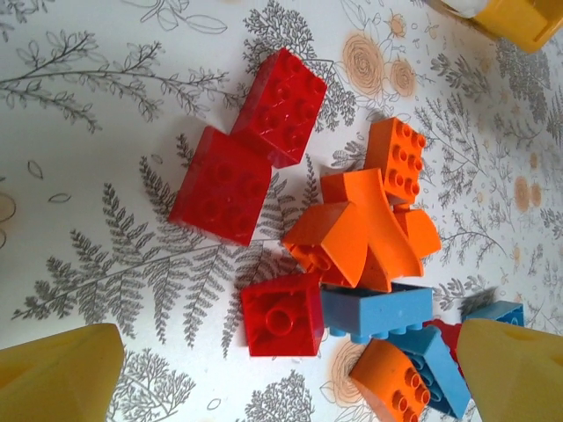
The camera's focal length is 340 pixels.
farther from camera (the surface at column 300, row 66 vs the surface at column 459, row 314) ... The surface at column 459, row 314.
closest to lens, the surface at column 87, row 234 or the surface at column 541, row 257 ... The surface at column 87, row 234.
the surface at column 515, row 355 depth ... 72 millimetres.
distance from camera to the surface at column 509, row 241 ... 345 millimetres.
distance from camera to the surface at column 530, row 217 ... 380 millimetres.
